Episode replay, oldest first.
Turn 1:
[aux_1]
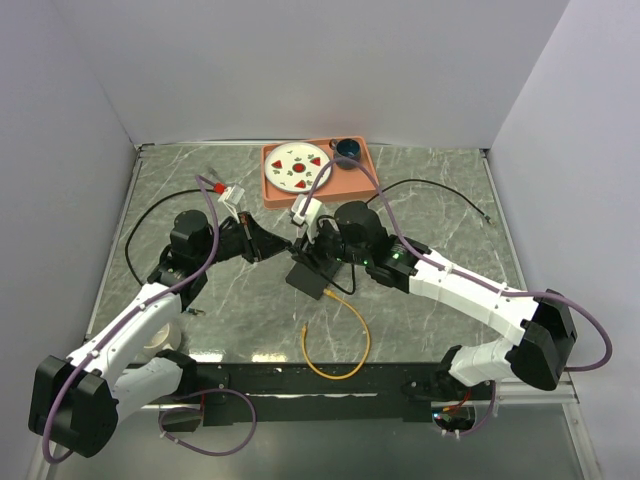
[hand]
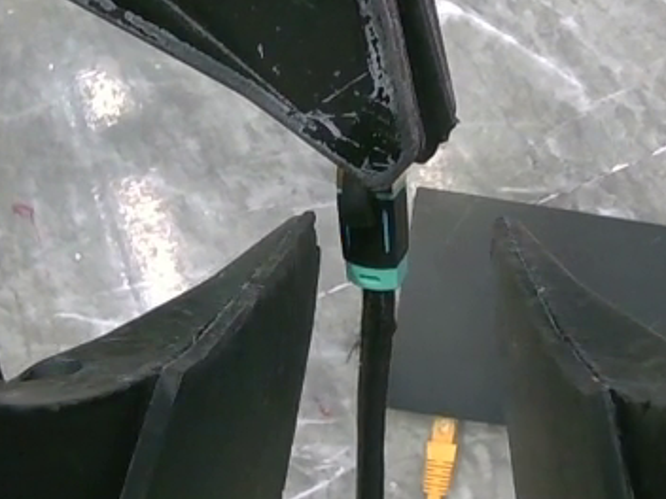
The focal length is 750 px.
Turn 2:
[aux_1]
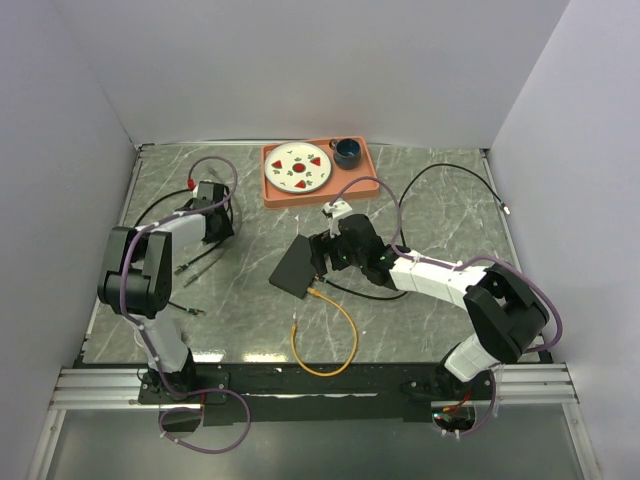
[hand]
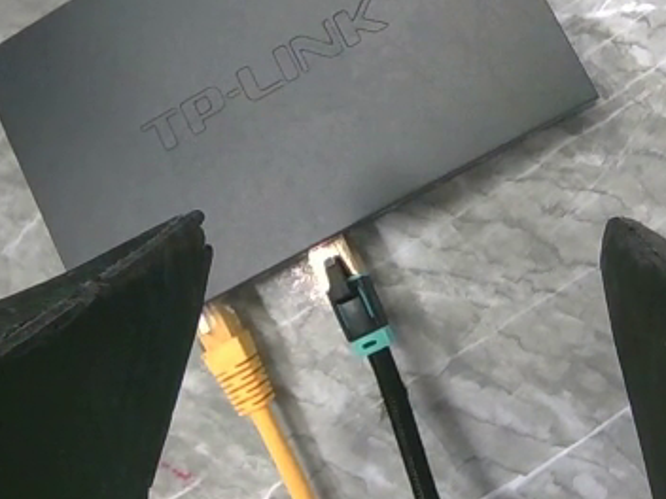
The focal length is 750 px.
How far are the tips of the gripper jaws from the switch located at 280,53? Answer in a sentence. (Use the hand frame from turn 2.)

The straight-line distance between the gripper tips and the switch located at 280,53 is 3.2 in.

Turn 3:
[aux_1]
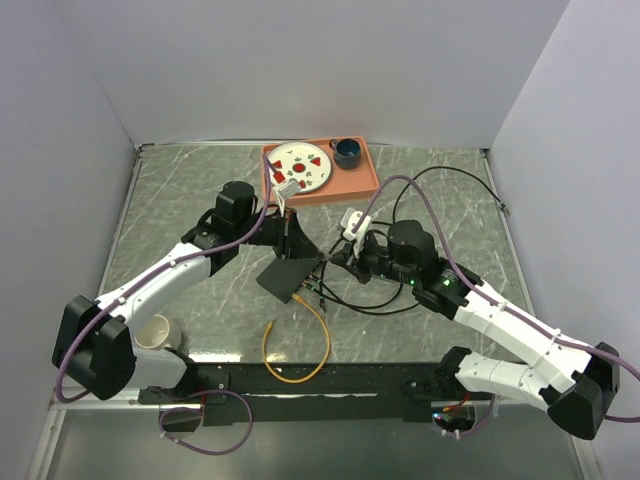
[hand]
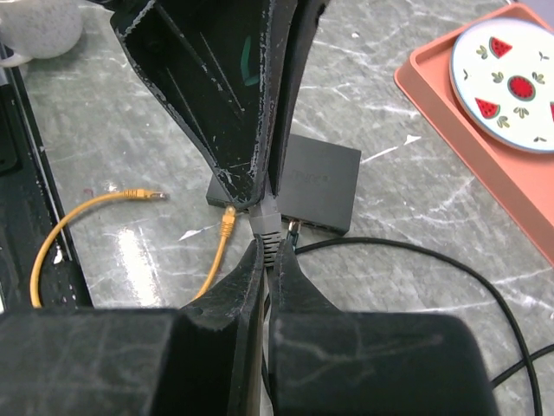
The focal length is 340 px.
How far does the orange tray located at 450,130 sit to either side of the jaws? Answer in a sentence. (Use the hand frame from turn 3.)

The lateral shift required before the jaws line up with the orange tray located at 450,130 is 8.5 in to the right.

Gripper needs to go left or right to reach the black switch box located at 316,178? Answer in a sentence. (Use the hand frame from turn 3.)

For alignment with the black switch box located at 316,178, the direction of travel is right.

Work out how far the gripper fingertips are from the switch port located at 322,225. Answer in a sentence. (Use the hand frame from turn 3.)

Distance from the claw tips to the switch port located at 322,225 is estimated at 8.9 in.

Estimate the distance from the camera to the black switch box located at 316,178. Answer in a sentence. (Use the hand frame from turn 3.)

The z-distance from the camera to the black switch box located at 316,178 is 15.1 in.

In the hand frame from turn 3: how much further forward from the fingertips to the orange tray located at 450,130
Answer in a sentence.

Looking down the gripper's axis, the fingertips are behind the orange tray located at 450,130 by 10.7 in.

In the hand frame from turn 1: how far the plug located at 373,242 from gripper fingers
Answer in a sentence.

The straight-line distance between the gripper tips and the plug located at 373,242 is 0.4 in.

